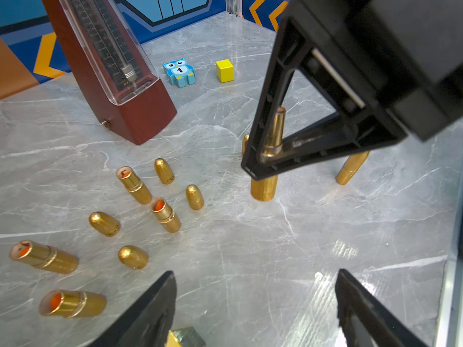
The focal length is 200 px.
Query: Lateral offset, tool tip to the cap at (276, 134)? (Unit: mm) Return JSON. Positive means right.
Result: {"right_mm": 11}
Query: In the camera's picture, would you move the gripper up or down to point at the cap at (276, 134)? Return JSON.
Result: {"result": "up"}
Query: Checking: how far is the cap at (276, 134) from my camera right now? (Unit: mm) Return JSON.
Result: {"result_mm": 113}
